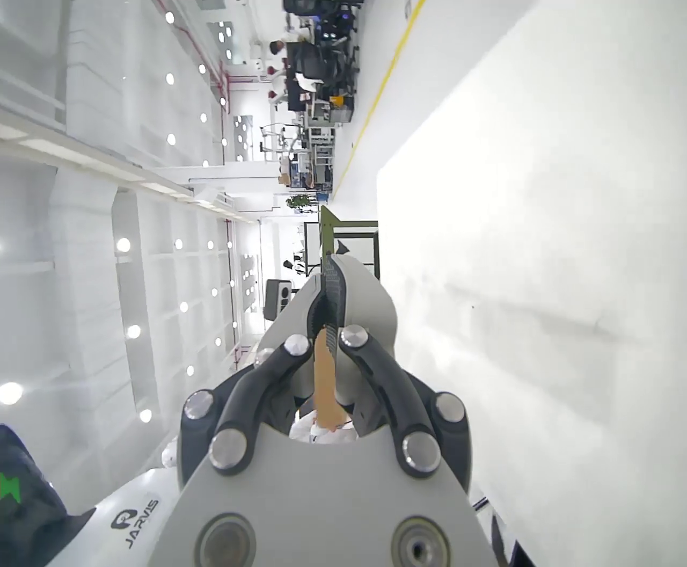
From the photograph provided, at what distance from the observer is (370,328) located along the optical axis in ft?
0.313

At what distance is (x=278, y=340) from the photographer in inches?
3.56

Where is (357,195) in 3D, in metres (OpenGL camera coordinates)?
(0.246, 1.002, -3.522)

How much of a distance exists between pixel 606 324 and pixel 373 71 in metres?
3.368

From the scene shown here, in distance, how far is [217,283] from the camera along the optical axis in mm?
6130

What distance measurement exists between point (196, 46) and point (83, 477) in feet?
25.330

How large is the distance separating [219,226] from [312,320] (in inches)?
278.73

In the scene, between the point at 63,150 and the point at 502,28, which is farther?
the point at 63,150

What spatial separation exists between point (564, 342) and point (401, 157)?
20.27 inches

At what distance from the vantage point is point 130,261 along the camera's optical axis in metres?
3.986

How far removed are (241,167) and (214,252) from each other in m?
2.212

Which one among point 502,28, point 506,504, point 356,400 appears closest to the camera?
point 356,400

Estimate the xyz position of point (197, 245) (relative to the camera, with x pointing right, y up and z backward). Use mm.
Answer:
(-3084, 510, -5505)

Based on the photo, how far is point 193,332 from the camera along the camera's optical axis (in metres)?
5.092

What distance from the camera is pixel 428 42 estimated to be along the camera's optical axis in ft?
5.278

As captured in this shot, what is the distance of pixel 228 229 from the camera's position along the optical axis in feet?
22.059

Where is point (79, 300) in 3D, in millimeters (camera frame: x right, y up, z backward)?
(-3366, -419, -3100)

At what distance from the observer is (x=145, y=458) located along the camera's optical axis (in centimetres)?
360.5

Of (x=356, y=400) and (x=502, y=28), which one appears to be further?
(x=502, y=28)

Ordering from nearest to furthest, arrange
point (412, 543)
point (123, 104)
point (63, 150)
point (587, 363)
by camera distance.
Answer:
point (412, 543), point (587, 363), point (63, 150), point (123, 104)

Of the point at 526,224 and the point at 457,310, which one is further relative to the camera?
the point at 457,310

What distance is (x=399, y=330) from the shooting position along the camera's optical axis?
2.206 ft

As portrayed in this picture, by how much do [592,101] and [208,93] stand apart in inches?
299.96
